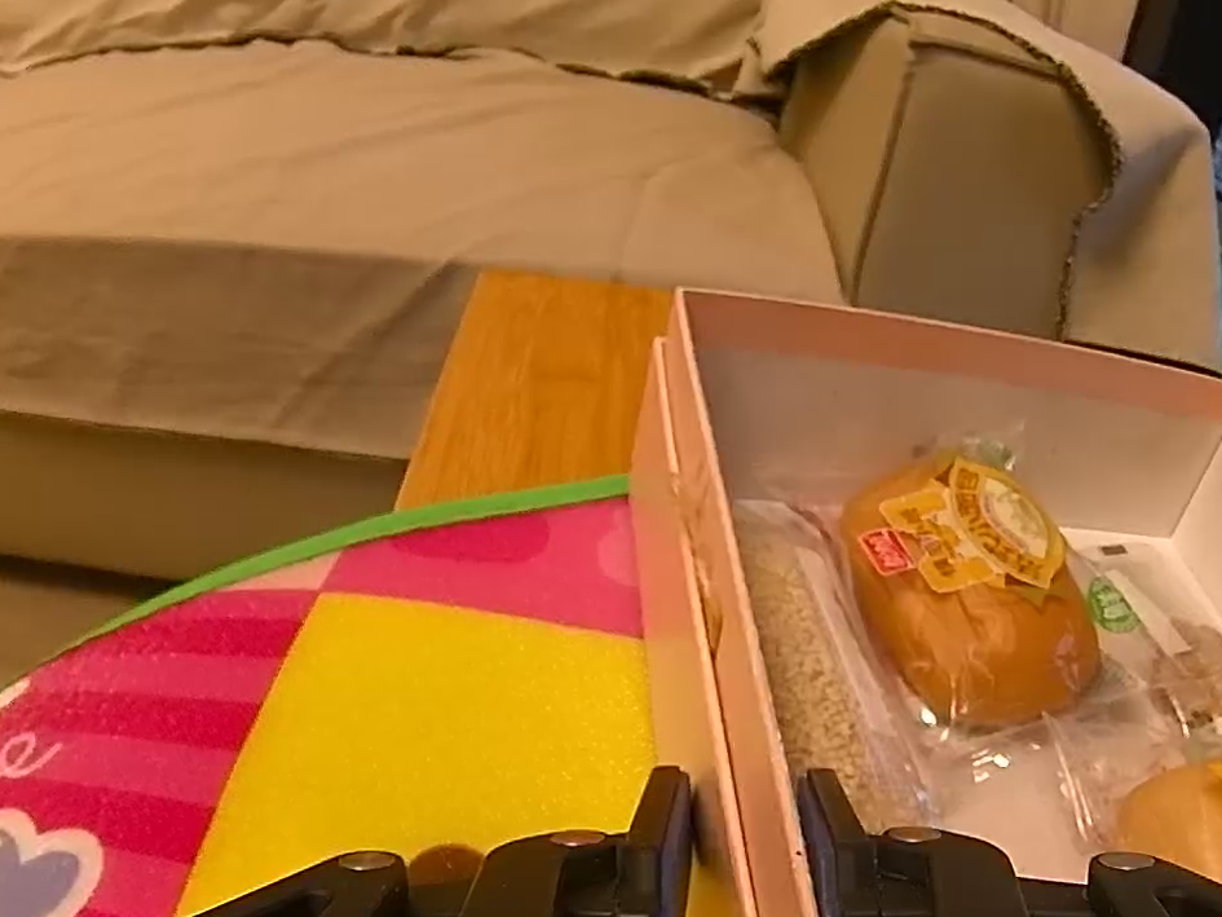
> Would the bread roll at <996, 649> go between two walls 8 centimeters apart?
Yep
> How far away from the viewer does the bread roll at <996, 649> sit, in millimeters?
Approximately 222 millimeters
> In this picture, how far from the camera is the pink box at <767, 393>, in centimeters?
Approximately 26.5 centimeters
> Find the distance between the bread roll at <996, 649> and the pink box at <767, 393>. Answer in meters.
Approximately 0.096 meters
